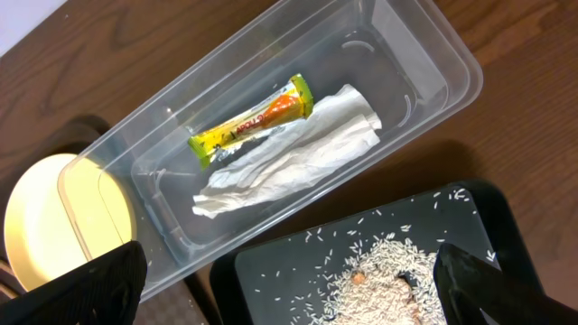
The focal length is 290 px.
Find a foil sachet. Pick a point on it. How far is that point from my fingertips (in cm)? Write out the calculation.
Where the fingertips would meet: at (285, 268), depth: about 9.5 cm
Foil sachet: at (253, 122), depth: about 29.2 cm
Forward = object depth - fingertip depth = 29.2 - 9.5 = 19.7 cm
Right of the fingertips: about -3.3 cm
Down from the fingertips: about -7.3 cm
Total distance = sqrt(forward^2 + right^2 + down^2) = sqrt(19.7^2 + (-3.3)^2 + (-7.3)^2) = 21.3 cm
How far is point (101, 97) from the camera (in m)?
0.368
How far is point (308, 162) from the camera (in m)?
0.278
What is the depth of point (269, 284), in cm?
31.3
